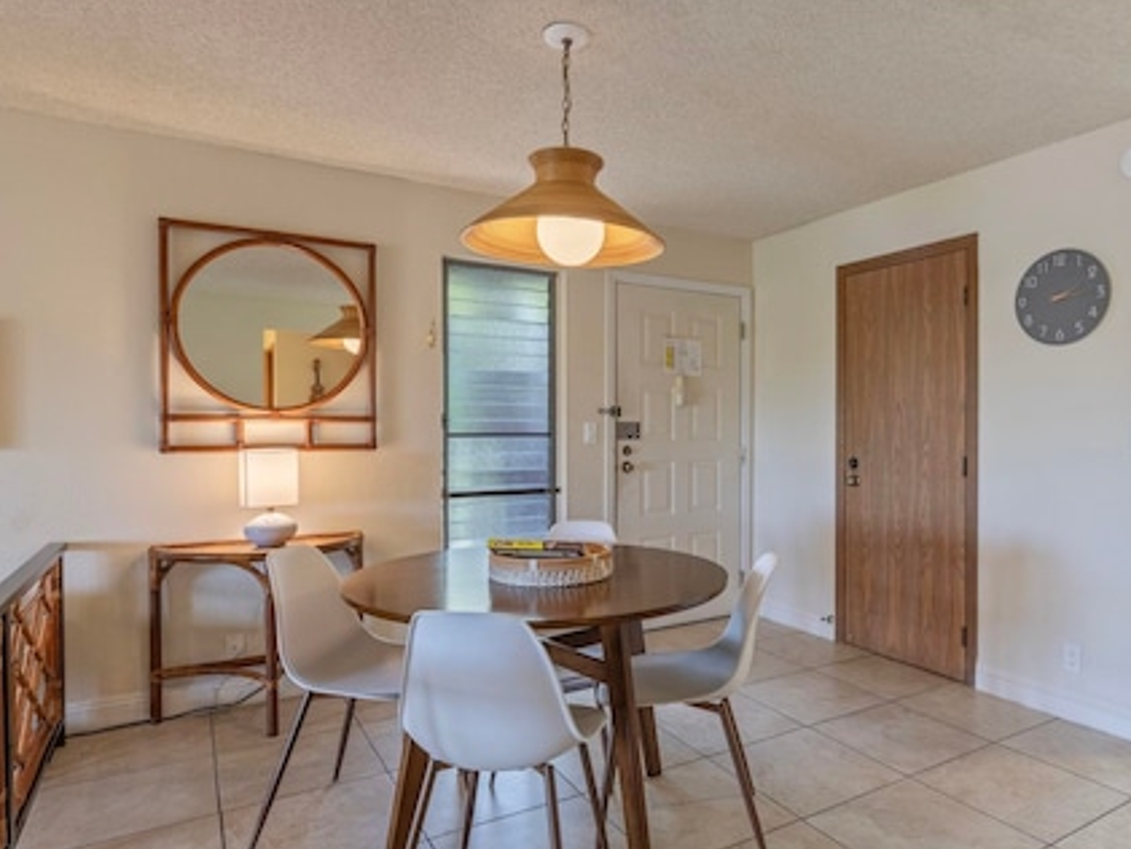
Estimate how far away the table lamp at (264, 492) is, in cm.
304.5
